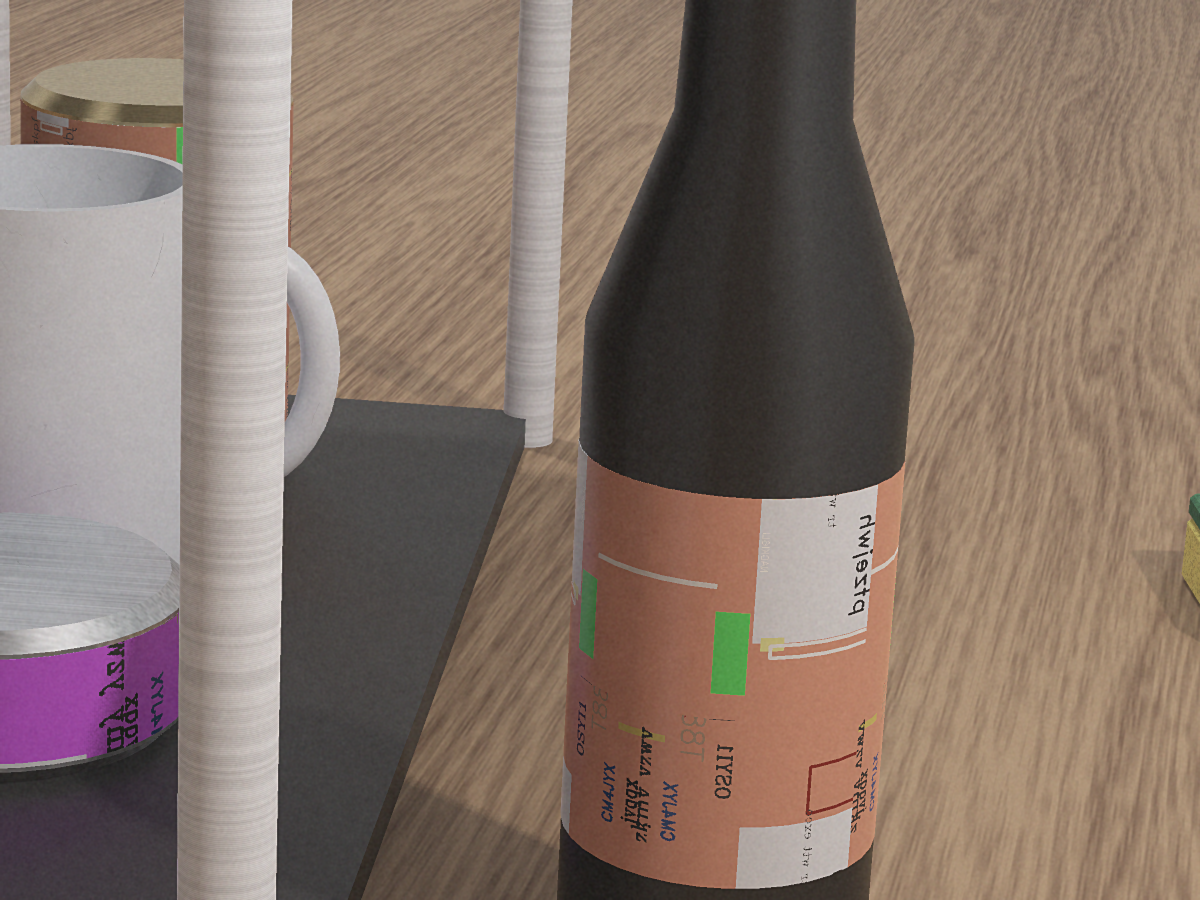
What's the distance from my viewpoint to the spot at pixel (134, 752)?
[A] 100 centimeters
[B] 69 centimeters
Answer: [B] 69 centimeters
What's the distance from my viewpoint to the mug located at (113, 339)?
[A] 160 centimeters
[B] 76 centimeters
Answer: [B] 76 centimeters
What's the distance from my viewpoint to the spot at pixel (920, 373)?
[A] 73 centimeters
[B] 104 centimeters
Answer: [B] 104 centimeters
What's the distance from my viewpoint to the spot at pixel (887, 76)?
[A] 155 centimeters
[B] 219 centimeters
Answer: [A] 155 centimeters
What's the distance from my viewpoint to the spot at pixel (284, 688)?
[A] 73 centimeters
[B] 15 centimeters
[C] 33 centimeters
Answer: [A] 73 centimeters
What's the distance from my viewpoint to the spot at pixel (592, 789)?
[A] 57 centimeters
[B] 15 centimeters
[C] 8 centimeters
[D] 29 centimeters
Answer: [A] 57 centimeters
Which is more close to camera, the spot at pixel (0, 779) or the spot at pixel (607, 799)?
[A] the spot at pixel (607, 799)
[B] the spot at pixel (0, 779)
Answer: [A] the spot at pixel (607, 799)
